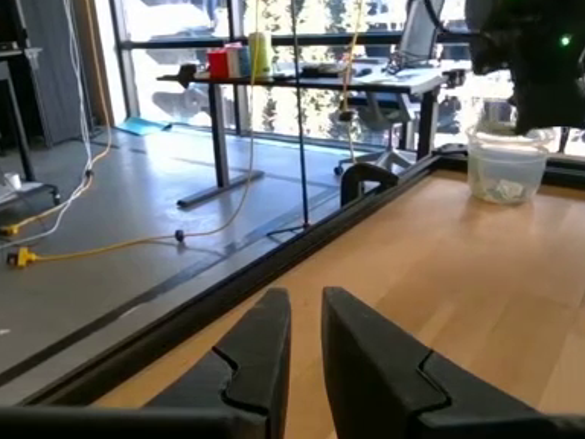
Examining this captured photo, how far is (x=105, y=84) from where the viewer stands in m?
4.426

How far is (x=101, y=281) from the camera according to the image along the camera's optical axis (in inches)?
83.22

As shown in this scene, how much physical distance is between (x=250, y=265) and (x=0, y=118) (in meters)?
3.807

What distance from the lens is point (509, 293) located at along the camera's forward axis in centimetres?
46.4

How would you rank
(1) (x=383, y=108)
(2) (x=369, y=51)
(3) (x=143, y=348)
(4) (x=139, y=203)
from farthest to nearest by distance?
(2) (x=369, y=51) → (4) (x=139, y=203) → (1) (x=383, y=108) → (3) (x=143, y=348)

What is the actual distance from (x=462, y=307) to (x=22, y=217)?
2.865m

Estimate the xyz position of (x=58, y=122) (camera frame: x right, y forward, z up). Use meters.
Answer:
(-1.929, 3.900, 0.799)

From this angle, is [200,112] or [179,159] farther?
[200,112]

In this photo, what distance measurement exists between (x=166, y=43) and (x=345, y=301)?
14.881ft

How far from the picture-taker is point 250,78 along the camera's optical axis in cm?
226.3

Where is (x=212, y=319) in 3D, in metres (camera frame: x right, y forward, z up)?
(-0.071, 0.430, -0.088)

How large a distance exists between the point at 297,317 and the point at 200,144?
3.872 meters

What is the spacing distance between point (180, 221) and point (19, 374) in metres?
1.296

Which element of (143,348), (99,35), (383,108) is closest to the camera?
(143,348)

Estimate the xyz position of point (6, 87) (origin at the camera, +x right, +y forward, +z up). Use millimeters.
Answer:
(-1721, 2814, 796)

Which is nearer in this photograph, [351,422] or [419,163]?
[351,422]

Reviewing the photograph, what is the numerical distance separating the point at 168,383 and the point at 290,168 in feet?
10.415

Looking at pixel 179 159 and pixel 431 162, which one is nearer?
pixel 431 162

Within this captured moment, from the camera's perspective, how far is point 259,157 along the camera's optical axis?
12.285ft

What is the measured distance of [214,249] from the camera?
240.0 cm

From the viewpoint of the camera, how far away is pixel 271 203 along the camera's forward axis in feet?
9.628

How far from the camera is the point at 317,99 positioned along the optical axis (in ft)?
11.753

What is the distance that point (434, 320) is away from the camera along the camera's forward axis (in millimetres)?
427
